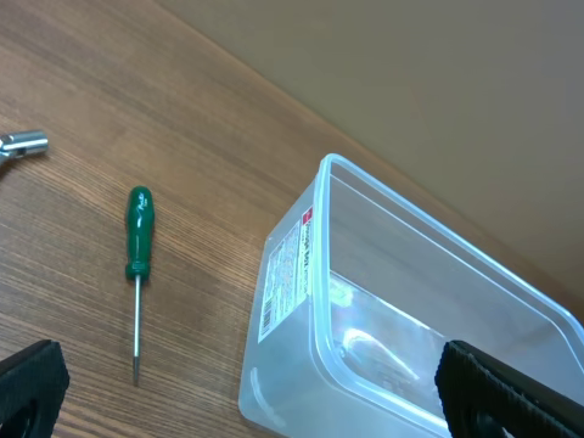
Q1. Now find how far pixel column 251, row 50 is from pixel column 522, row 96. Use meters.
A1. 0.385 meters.

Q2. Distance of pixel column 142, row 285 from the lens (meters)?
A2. 0.249 meters.

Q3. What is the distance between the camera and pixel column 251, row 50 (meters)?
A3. 0.561 meters.

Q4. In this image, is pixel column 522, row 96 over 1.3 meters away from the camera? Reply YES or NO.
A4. NO.

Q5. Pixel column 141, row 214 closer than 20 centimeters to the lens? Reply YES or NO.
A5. NO.

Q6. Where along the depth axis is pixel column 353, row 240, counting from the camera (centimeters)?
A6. 34.7 centimeters.

